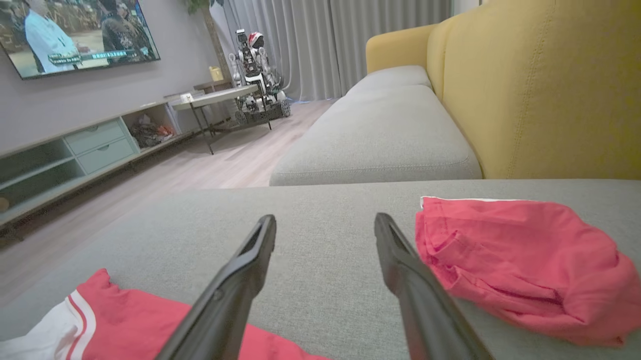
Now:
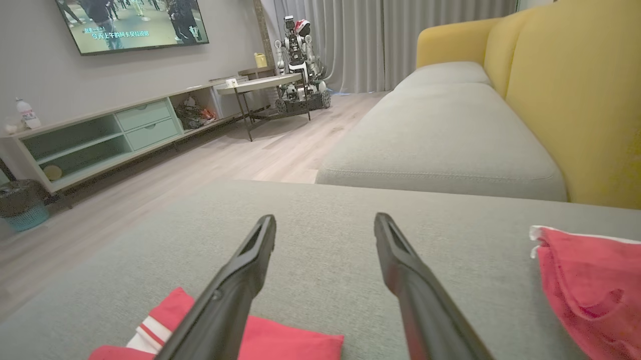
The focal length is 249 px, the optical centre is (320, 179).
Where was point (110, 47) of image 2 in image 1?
[53, 69]
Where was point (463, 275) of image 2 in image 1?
[369, 241]
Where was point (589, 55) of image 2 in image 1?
[485, 55]
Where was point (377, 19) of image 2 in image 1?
[328, 29]
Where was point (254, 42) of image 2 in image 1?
[208, 56]
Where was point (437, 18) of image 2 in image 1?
[383, 26]
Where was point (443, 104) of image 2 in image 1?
[383, 105]
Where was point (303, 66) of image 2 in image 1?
[259, 77]
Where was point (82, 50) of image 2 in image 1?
[23, 74]
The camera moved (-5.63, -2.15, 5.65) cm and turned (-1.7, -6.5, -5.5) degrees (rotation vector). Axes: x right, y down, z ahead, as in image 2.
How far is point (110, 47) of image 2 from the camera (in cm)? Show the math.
In image 1: (53, 69)
Lens distortion: too large to triangulate
Depth by eye ≈ 186.3 cm
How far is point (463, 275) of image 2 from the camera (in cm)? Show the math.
In image 1: (369, 241)
Lens distortion: small
Without the rotation = (369, 241) rotated by (1.7, 6.5, 5.5) degrees = (393, 241)
Disparity in x = 393 - 463 = -70 px
Pixels from centre = 393 - 320 = 73 px
Depth = (focal length · move right - pixels from centre · move ahead) / disparity = (249 · (-5.63) - 73 · 5.65) / (-70) = (-1401.87 - 412.45) / (-70) = -1814.32 / (-70) = 25.9 cm
